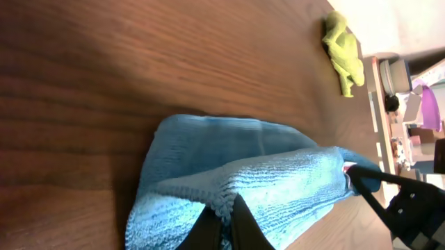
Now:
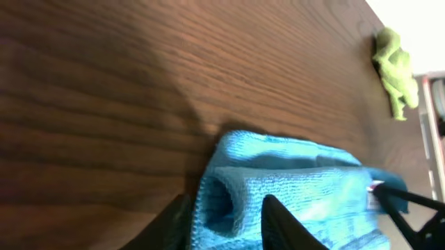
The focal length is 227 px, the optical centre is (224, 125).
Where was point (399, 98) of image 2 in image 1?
[347, 78]
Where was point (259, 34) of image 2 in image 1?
[203, 17]
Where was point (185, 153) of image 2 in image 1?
[128, 132]
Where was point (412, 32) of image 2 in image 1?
[360, 16]
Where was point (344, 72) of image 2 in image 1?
[293, 53]
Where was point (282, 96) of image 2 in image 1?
[229, 76]
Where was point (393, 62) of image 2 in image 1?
[341, 43]
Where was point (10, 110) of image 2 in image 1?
out of view
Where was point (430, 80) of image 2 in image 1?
[378, 60]
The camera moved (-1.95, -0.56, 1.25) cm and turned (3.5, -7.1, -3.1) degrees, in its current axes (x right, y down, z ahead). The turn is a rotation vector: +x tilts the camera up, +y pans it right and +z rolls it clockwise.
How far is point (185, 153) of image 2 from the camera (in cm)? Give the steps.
Match in image 1: (128, 132)
Lens distortion: small
Without the rotation = (128, 132) rotated by (-3.5, 7.1, 3.1) degrees = (159, 141)
Shift in x = 159 - 185 = -26 px
Pixels from centre = 159 - 224 = -65 px
Depth = (focal length * move right - pixels from centre * move ahead) / shift = (227 * (-1.95) - (-65) * 1.25) / (-26) = (-442.65 - (-81.25)) / (-26) = -361.4 / (-26) = 13.9 cm
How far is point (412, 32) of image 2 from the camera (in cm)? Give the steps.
Match in image 1: (360, 16)
Lens distortion: small
Without the rotation = (360, 16) rotated by (-3.5, 7.1, 3.1) degrees = (403, 32)
Shift in x = 403 - 412 = -9 px, too small to triangulate
Estimated depth ≈ 64.6 cm
